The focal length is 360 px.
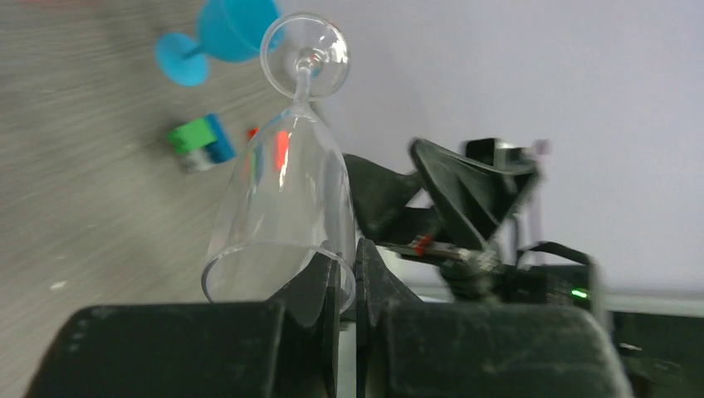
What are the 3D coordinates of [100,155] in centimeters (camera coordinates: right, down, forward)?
(-29.0, -5.1, 40.9)

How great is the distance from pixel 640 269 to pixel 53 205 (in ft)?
2.87

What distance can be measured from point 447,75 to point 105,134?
51.3cm

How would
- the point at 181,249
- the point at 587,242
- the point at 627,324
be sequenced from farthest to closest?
the point at 627,324, the point at 587,242, the point at 181,249

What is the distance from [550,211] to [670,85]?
10.01 inches

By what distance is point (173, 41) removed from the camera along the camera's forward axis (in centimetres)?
48.9

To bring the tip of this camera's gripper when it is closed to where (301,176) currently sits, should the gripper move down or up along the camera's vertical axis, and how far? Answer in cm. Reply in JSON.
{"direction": "up", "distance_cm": 2.9}

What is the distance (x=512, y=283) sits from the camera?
11.66 inches

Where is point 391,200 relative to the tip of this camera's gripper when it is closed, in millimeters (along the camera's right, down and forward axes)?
(37, -18, 156)

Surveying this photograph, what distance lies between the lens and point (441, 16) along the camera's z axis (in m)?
0.57

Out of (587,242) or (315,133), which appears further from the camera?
(587,242)

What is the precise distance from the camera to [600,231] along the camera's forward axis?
0.63 meters

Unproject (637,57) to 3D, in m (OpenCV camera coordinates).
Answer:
(0.388, -0.194, 0.482)

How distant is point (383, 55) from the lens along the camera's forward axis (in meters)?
0.65

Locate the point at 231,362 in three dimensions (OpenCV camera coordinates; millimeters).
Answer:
(-11, 15, 32)

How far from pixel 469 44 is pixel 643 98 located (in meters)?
0.26

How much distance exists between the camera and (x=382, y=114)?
28.07 inches

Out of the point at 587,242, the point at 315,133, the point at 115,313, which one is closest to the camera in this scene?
the point at 115,313

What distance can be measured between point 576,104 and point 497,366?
0.63m

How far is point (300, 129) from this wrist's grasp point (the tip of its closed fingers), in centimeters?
6.1

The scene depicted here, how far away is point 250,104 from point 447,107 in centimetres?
34.4

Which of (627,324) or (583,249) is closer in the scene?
(583,249)

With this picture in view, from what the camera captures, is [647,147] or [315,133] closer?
[315,133]

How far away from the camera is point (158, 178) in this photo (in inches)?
18.10

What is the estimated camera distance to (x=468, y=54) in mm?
581

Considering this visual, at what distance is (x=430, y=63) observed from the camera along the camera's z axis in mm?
617

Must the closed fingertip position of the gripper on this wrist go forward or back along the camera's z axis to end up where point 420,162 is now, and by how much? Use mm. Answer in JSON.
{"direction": "forward", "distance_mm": 61}
